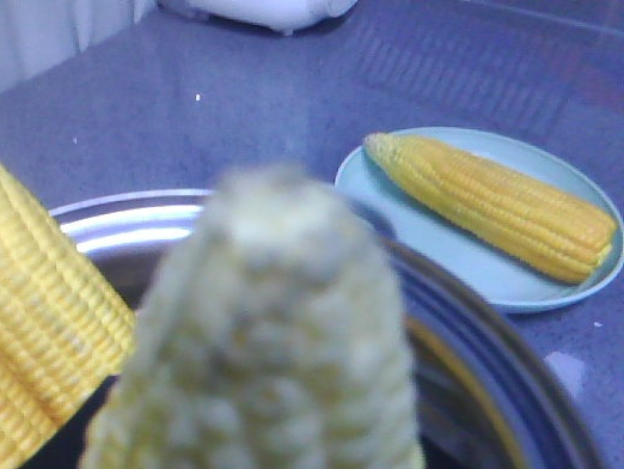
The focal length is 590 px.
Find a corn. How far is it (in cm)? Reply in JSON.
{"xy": [554, 230], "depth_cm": 38.2}
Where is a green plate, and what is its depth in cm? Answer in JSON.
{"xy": [511, 286], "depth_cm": 39.4}
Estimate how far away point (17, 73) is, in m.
0.604
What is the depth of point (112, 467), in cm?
7.2
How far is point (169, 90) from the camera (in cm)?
61.2
